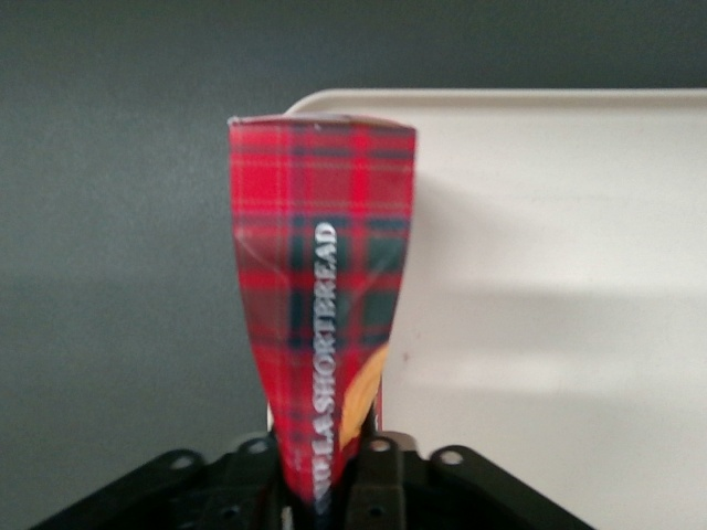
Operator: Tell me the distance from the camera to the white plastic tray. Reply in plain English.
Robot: That's 21.2 centimeters.
